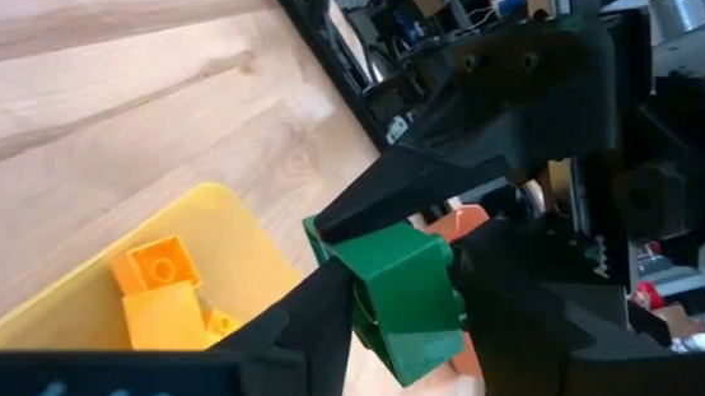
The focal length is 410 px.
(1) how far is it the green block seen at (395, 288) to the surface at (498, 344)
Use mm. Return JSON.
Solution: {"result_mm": 23}
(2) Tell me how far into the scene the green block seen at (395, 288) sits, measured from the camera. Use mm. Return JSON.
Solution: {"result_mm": 85}
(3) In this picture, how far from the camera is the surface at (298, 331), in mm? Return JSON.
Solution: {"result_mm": 64}
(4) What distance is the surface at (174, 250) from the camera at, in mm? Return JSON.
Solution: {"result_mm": 222}
